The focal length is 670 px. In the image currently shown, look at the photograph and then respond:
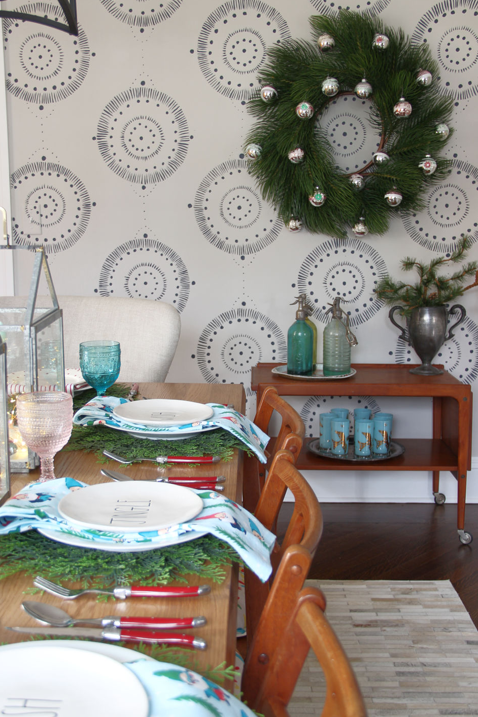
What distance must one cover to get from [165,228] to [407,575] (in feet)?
5.61

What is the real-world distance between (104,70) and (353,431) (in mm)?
1867

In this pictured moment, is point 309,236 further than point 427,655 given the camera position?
Yes

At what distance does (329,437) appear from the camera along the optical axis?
2794 millimetres

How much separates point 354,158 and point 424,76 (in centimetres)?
41

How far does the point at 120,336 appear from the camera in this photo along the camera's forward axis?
7.03ft

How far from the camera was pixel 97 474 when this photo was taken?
1.12m

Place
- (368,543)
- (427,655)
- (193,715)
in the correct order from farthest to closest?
(368,543)
(427,655)
(193,715)

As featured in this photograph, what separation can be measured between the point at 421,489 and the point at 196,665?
8.56ft

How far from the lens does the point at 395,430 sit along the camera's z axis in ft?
9.97

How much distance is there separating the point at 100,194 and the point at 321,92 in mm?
1019

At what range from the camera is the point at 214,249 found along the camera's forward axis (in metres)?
2.93

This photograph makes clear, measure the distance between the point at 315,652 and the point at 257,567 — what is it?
255 mm

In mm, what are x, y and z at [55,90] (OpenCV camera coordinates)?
(-774, -1134, 2849)

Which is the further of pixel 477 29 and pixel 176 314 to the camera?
pixel 477 29

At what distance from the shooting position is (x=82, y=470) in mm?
1148

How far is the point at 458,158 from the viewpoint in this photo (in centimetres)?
286

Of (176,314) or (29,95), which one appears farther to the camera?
(29,95)

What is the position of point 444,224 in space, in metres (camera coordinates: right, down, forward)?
(0.89, -0.58, 2.90)

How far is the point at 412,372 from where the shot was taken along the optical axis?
2.81 metres

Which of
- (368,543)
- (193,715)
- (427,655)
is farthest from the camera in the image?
(368,543)

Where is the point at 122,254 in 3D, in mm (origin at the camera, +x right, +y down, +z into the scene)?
(-509, -454, 2941)

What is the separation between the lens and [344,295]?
117 inches
